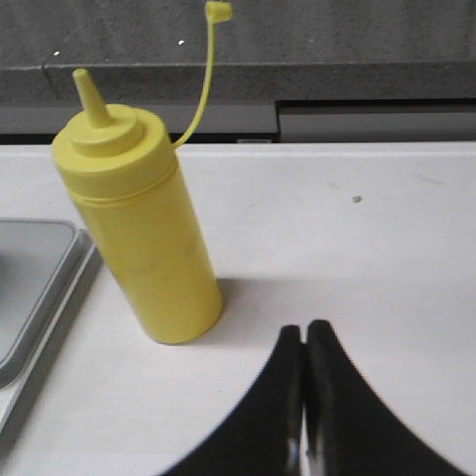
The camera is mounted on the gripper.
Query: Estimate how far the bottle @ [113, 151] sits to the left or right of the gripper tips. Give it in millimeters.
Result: Roughly 102 mm to the left.
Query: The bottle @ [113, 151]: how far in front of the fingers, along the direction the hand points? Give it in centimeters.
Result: 14.9 cm ahead.
